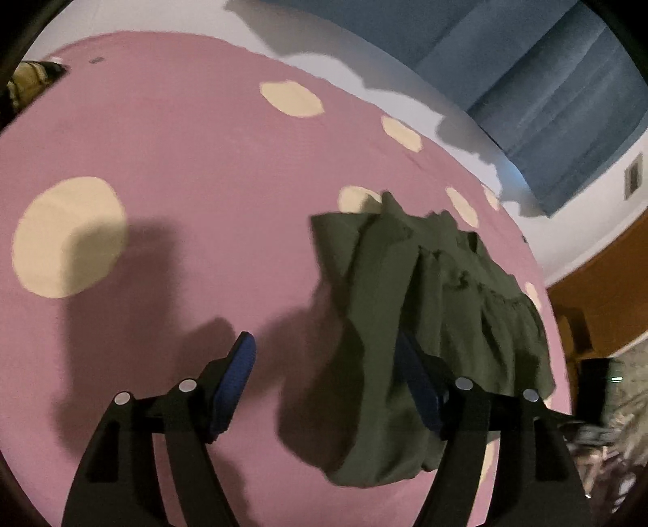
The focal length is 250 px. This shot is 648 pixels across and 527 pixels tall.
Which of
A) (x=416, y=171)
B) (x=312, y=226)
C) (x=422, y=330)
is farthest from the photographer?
(x=416, y=171)

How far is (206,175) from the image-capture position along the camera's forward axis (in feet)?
0.57

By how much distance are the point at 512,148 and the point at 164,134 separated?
95.2 centimetres

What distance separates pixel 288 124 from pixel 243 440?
0.31m

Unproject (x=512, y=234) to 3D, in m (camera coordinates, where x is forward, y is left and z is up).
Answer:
(0.613, -0.583, 0.117)

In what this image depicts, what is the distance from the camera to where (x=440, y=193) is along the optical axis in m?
0.40

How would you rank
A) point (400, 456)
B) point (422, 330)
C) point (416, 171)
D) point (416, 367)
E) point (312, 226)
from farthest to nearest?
point (416, 171) > point (312, 226) > point (422, 330) > point (400, 456) > point (416, 367)

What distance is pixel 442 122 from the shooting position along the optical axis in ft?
2.08

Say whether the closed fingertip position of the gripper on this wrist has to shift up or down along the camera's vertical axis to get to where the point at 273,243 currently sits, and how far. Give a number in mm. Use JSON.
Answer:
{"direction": "up", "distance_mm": 56}

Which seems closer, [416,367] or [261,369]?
[416,367]

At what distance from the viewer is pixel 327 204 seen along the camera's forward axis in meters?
0.23

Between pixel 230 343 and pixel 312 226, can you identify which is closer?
pixel 230 343

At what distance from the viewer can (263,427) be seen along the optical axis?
11.7 centimetres

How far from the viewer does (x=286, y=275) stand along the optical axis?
17.3cm

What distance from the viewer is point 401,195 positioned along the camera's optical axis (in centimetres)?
32.0

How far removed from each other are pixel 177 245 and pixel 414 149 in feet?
1.51

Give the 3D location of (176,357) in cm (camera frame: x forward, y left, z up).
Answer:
(11.1, 8.0, -4.6)

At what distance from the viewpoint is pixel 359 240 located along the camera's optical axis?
212 mm

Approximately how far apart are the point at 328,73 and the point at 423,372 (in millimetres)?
724

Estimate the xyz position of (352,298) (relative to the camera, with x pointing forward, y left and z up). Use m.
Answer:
(0.176, -0.019, -0.019)

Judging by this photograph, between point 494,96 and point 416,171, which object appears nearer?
point 416,171

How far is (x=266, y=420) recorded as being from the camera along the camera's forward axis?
0.12 meters

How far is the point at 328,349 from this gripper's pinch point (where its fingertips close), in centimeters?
3.6

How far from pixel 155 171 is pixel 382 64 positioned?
2.163 ft

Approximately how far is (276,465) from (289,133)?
0.31 m

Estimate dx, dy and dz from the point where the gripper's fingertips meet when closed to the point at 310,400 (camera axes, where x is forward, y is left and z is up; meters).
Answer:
(0.008, 0.009, -0.045)

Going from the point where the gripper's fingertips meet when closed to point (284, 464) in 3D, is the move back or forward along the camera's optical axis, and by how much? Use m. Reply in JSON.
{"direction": "back", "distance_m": 0.020}
